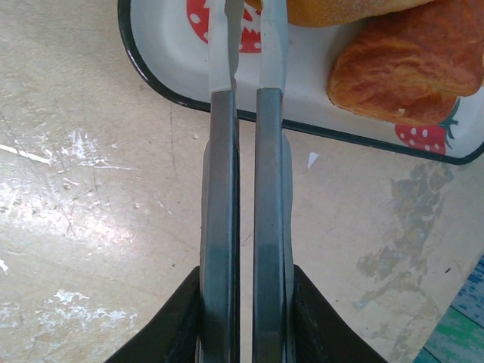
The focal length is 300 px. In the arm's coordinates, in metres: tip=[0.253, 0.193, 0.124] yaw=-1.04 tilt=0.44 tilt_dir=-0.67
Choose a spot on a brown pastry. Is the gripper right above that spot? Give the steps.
Brown pastry: at (405, 68)
Where the gripper would land: (246, 280)
Offset right in the picture ≈ 0.148 m
Offset up in the picture ≈ 0.066 m
Picture right, in the arm's axes = (cos(yaw), sin(yaw)) = (cos(-1.04), sin(-1.04)) = (0.506, -0.862)
Picture up, in the arm's axes = (-sin(yaw), cos(yaw)) = (0.862, 0.506)
Move = offset right · picture right + offset up · picture up = 0.148 · (0.506, -0.862) + 0.066 · (0.862, 0.506) = (0.132, -0.094) m
Goal = tip + move = (0.253, 0.193) + (0.132, -0.094) = (0.385, 0.099) m
Distance to move = √(0.132² + (-0.094)²) = 0.162 m
Lined up (within 0.02 m)? 0.162 ≥ 0.02, so no
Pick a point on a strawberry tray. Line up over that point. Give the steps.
Strawberry tray: at (163, 32)
Where the gripper would land: (246, 280)
Offset right in the picture ≈ -0.001 m
Offset up in the picture ≈ 0.087 m
Picture right, in the arm's axes = (cos(yaw), sin(yaw)) = (cos(-1.04), sin(-1.04)) = (0.506, -0.862)
Picture up, in the arm's axes = (-sin(yaw), cos(yaw)) = (0.862, 0.506)
Move = offset right · picture right + offset up · picture up = -0.001 · (0.506, -0.862) + 0.087 · (0.862, 0.506) = (0.074, 0.045) m
Goal = tip + move = (0.253, 0.193) + (0.074, 0.045) = (0.327, 0.238) m
Distance to move = √(0.074² + 0.045²) = 0.087 m
Already lined up (within 0.02 m)? 0.087 ≥ 0.02, so no
